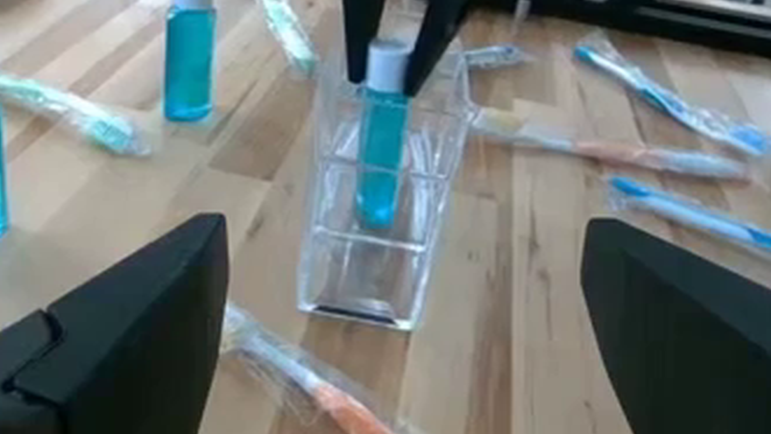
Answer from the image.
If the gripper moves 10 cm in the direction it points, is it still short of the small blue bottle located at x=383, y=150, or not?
Yes
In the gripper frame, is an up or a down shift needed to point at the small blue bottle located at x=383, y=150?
Shift down.
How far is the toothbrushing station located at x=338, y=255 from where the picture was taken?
Looks like 36.6 cm.
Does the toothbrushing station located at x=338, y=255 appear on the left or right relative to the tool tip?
Left, that's it.
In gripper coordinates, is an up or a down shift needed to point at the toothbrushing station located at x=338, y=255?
You'd move down.
